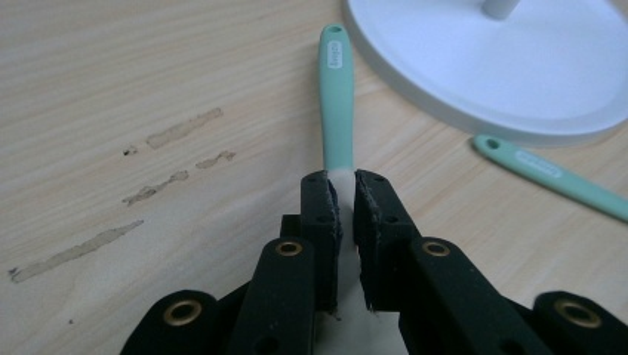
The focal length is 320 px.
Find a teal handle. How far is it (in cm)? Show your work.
Pixel: (336, 104)
Edges: (320, 97), (353, 97)
Size in the image = 353 - 320 = 33 px
Real size: about 1.3 cm
Depth = focal length * real size / size in the image = 320 * 1.3 / 33 = 12.6 cm
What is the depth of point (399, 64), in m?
0.183
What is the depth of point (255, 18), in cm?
20.4
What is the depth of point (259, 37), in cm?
19.6
